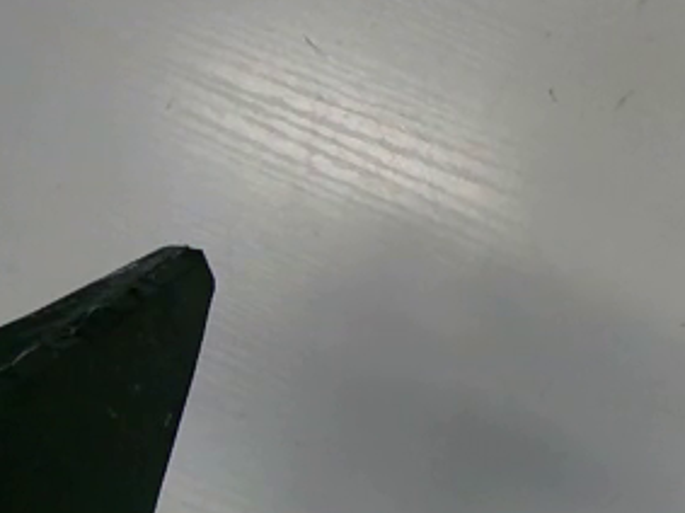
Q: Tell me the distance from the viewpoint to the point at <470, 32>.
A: I'd say 34.6 cm.
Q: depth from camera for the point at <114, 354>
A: That's 12.4 cm.
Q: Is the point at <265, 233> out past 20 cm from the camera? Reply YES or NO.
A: YES
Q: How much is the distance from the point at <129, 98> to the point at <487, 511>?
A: approx 19.9 cm
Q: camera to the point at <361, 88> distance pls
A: That's 35.0 cm.
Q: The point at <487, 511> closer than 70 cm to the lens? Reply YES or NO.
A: YES
